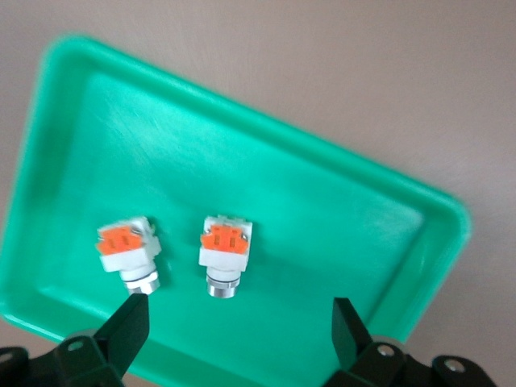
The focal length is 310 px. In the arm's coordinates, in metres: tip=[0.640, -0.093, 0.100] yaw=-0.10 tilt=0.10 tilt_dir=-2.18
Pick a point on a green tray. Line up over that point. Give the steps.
Green tray: at (127, 140)
Going straight down, the gripper lands at: (254, 248)
Offset right in the picture ≈ -0.101 m
Offset up in the picture ≈ 0.092 m
Picture right, in the arm's axes = (cos(yaw), sin(yaw)) = (cos(-0.10), sin(-0.10)) = (0.995, -0.100)
Picture up, in the arm's axes = (-sin(yaw), cos(yaw)) = (0.100, 0.995)
Move = offset right · picture right + offset up · picture up = -0.101 · (0.995, -0.100) + 0.092 · (0.100, 0.995) = (-0.091, 0.102) m
New position = tip + move = (0.640, -0.093) + (-0.091, 0.102) = (0.549, 0.009) m
Distance to move = √((-0.091)² + 0.102²) = 0.137 m
Lined up before the move (within 0.02 m)? 0.137 ≥ 0.02, so no
